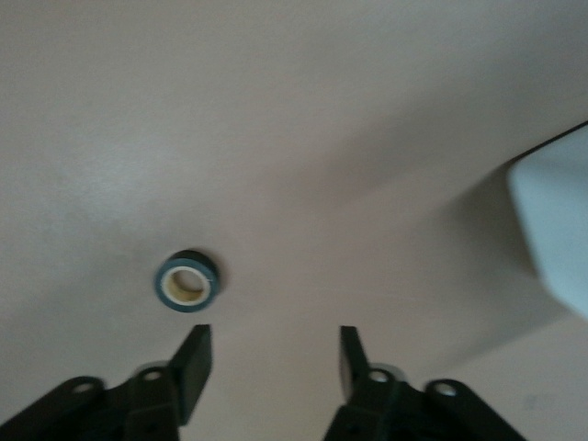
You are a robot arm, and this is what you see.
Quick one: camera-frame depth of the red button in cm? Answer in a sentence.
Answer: This image doesn't seem to have a red button in it.
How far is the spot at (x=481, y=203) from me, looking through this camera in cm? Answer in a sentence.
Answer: Relative to the camera, the spot at (x=481, y=203) sits at a depth of 30.7cm.
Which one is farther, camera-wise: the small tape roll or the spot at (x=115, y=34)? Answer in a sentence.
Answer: Measured from the camera, the farther of the small tape roll and the spot at (x=115, y=34) is the small tape roll.
